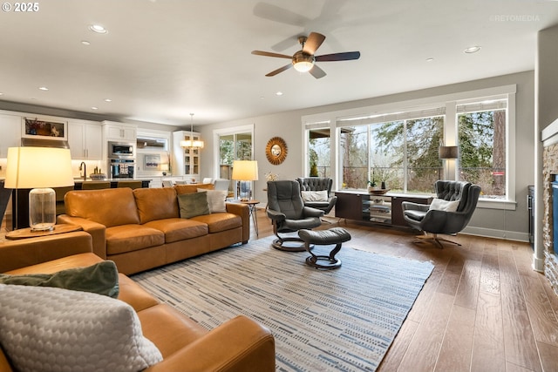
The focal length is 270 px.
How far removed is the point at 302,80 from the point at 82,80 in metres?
3.72

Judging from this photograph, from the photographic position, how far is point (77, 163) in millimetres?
7008

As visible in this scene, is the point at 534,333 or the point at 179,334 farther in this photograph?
the point at 534,333

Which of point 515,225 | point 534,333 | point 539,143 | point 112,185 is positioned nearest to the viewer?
point 534,333

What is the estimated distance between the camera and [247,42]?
321 cm

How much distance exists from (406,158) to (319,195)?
1.89 metres

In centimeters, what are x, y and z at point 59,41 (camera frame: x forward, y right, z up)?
(314, -258, 170)

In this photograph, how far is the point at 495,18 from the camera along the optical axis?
273 centimetres

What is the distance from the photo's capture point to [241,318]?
1005 millimetres

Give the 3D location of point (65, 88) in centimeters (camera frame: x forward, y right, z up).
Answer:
(494, -394, 181)

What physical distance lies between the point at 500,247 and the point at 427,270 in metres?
1.77

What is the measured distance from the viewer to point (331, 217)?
20.4 feet

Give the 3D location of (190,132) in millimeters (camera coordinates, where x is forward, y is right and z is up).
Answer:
(8938, -2962, 1780)

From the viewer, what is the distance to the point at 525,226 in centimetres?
424

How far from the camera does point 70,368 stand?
25.3 inches

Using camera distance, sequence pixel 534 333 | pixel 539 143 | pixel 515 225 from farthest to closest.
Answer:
pixel 515 225 → pixel 539 143 → pixel 534 333

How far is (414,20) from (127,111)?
263 inches

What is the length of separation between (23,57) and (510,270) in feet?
21.9

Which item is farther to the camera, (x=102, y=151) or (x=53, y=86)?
(x=102, y=151)

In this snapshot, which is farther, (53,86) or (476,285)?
(53,86)

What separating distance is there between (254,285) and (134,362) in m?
2.02

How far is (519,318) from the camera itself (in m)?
2.09

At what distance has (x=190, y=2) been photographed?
246cm
